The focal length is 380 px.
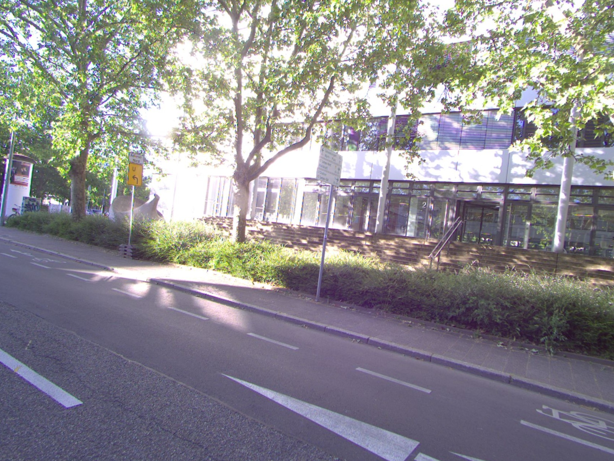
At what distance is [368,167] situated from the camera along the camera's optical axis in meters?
23.2

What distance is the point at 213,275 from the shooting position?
36.9 feet

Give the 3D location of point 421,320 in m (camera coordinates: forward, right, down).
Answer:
(7.95, 2.46, 1.86)

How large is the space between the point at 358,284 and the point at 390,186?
1459 centimetres

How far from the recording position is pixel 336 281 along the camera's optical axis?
9.47m

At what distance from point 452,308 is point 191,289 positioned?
19.5 ft

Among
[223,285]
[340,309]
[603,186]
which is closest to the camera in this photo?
[340,309]

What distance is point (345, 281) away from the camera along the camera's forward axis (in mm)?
9315

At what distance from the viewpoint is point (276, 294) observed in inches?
379

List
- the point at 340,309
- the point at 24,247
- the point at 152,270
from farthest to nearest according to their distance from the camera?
the point at 24,247 > the point at 152,270 > the point at 340,309

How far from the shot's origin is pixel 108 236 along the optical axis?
14.5 metres

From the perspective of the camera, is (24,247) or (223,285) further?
(24,247)

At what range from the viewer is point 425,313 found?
8061 mm

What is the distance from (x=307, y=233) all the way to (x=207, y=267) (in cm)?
837

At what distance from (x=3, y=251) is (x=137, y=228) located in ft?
12.7

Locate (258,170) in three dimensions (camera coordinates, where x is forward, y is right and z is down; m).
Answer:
(12.06, -1.50, -1.82)

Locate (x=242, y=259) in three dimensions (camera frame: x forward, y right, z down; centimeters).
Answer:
(1123, -189, 82)

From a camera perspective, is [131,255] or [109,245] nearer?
[131,255]

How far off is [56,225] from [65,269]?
8.35 meters

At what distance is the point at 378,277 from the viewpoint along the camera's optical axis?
32.4ft

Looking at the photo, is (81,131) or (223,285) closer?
(223,285)

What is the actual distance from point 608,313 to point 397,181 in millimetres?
16370

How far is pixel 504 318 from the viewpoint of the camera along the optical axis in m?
7.06
